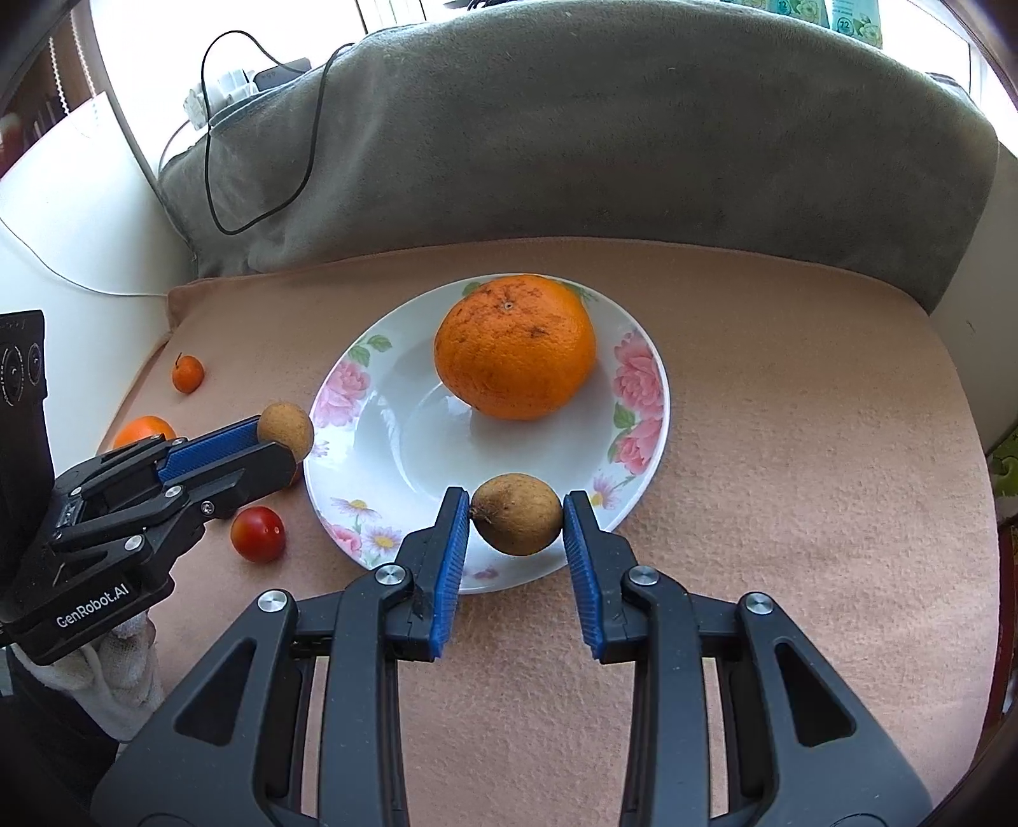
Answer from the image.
Q1. Suppose a light puff of air blows the cherry tomato @ [256, 532] slightly toward the camera's right. Do the cherry tomato @ [256, 532] and the mandarin @ [517, 345] end up further apart or closer together?
A1. closer together

Q2. After rotating the frame by 180°, which direction from the mandarin @ [517, 345], right or left, would you look to find the cherry tomato @ [256, 532]?
A2. right

